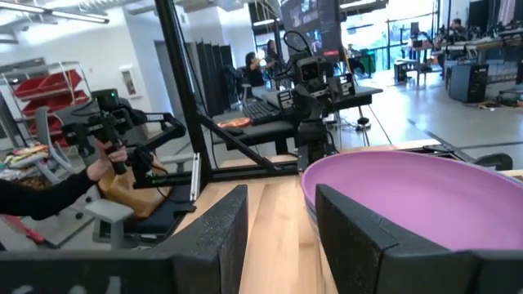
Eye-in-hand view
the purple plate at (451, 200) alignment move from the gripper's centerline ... 18.4 centimeters to the right, 8.6 centimeters down
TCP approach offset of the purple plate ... 13.5 centimeters
